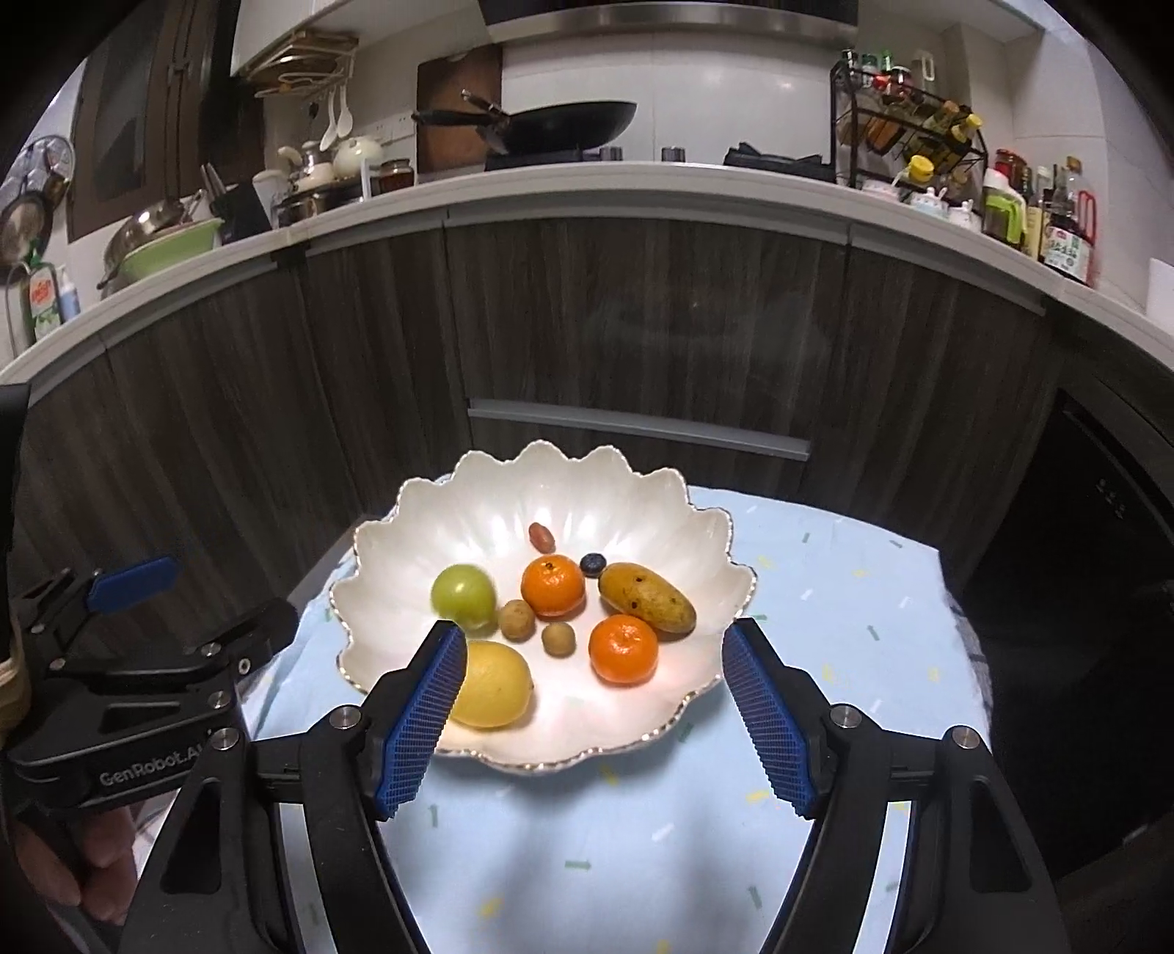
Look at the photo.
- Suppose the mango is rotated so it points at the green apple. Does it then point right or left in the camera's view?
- Left
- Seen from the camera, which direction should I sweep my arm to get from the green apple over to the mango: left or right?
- Right
